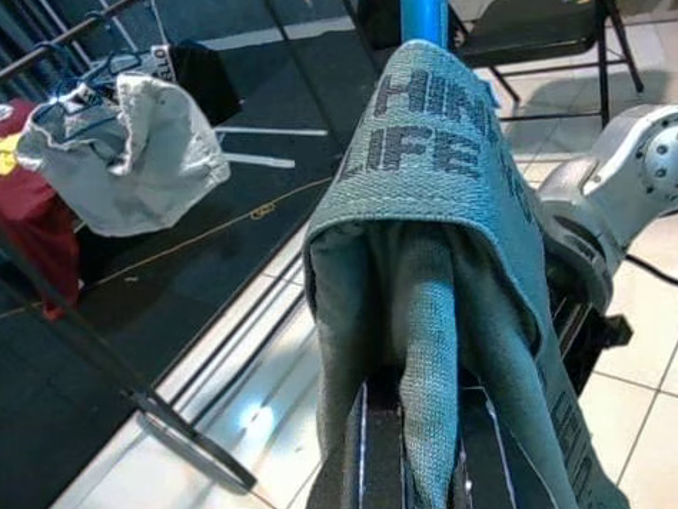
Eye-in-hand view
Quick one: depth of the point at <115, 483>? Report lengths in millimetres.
1440 mm
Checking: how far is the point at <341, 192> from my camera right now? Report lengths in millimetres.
92 mm
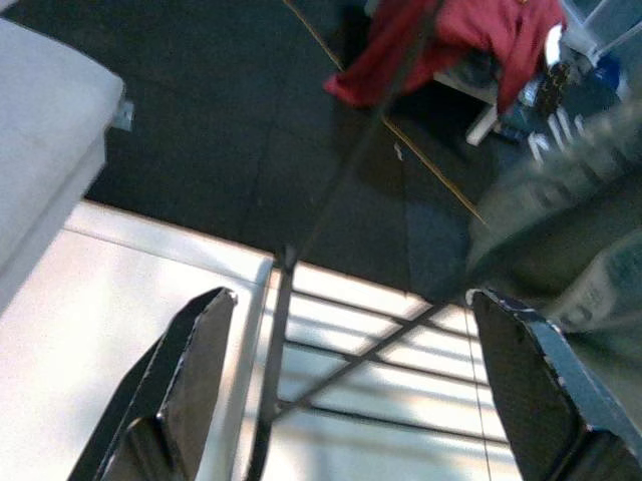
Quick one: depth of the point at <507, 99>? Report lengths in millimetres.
1269 mm
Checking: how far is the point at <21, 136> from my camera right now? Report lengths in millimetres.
533 mm
